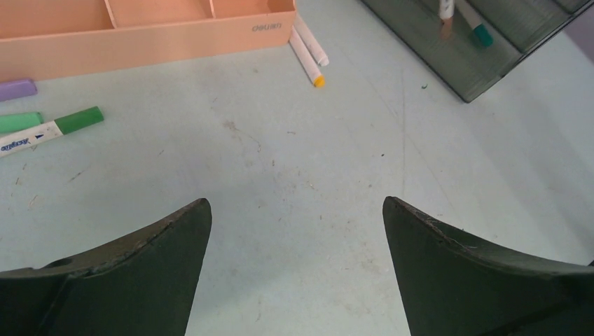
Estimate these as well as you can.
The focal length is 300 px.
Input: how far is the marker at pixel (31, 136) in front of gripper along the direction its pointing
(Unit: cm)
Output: ~7.4 cm
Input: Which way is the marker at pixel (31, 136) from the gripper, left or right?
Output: Left
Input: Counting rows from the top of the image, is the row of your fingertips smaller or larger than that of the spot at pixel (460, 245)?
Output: Smaller
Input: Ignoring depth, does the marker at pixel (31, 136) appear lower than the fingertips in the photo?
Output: No
